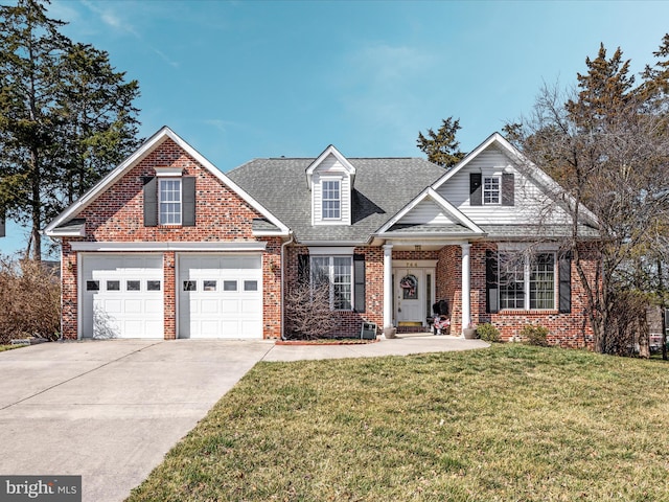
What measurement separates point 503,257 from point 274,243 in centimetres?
791

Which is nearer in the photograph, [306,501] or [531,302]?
[306,501]

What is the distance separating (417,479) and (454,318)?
35.2ft

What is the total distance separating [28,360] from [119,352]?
1.96m

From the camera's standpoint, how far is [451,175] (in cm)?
1483

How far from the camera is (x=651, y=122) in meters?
13.4

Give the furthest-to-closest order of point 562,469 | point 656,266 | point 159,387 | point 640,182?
point 656,266 > point 640,182 > point 159,387 > point 562,469

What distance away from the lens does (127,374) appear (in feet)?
27.5

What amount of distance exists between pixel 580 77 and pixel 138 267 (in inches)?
1349

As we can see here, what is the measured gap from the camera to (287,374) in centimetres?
817

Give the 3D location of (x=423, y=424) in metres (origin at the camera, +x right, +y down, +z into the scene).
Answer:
(1.20, 2.33, 5.52)

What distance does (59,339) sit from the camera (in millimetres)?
13195

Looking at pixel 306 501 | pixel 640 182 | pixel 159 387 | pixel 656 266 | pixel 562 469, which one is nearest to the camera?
pixel 306 501

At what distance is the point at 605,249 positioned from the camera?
13.3 metres

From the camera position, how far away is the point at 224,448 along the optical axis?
4723mm

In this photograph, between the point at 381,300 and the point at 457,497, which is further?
the point at 381,300

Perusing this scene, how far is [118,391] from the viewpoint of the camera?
722cm

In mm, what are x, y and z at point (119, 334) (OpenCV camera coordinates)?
(-6858, 2653, 13102)

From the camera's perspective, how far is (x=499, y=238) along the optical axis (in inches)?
556

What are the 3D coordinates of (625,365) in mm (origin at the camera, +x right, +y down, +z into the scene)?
(6933, 2726, 9773)

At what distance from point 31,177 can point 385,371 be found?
947 inches

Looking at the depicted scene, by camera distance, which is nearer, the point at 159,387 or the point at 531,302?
the point at 159,387

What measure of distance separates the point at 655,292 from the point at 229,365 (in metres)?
16.0
